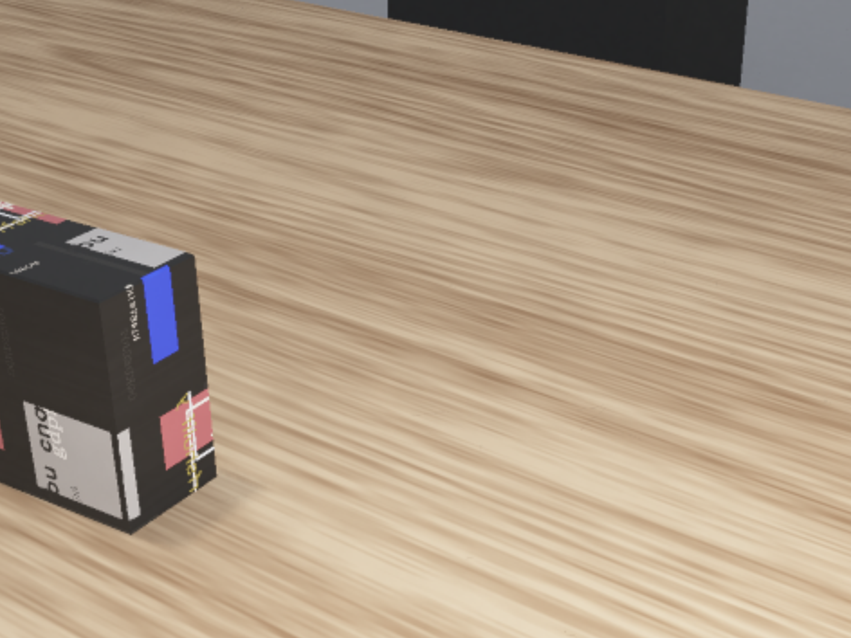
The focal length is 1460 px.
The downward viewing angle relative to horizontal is 26°.
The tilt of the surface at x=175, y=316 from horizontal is 90°.
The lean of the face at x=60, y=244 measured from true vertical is 90°.
